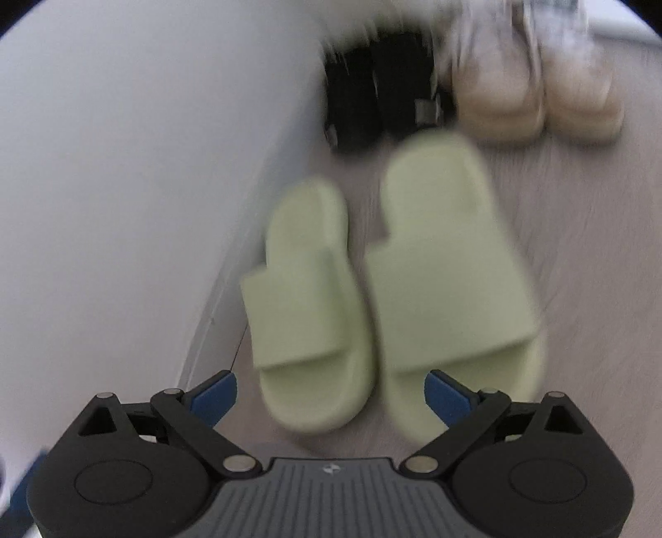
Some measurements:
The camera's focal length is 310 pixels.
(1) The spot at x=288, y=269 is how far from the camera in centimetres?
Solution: 25.6 cm.
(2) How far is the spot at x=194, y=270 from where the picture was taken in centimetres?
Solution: 31.3 cm.
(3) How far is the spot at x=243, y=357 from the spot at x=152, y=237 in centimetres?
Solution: 17.2 cm.
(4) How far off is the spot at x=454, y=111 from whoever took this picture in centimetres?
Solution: 26.8 cm.
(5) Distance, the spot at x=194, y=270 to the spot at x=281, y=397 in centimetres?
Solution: 16.7 cm.
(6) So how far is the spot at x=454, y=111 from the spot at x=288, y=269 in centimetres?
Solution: 24.3 cm.
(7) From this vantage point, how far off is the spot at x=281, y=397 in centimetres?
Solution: 25.6 cm.
